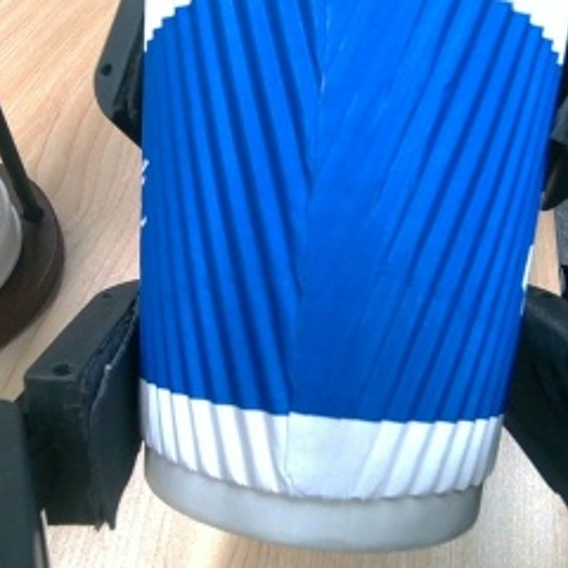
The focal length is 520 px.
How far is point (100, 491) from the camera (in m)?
0.07
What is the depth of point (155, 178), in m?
0.07
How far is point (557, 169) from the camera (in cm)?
8.8
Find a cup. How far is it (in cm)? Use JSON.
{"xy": [346, 117], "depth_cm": 5.3}
